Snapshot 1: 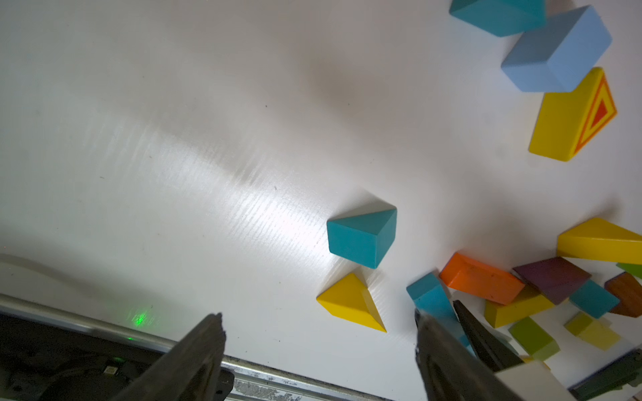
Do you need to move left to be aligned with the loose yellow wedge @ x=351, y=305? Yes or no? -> no
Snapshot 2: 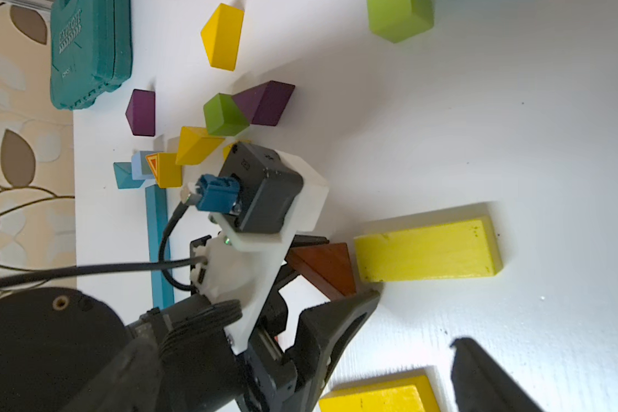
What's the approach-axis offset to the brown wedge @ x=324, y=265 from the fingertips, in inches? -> 5.4 in
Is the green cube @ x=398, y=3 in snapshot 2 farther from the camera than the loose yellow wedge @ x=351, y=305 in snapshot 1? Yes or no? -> yes
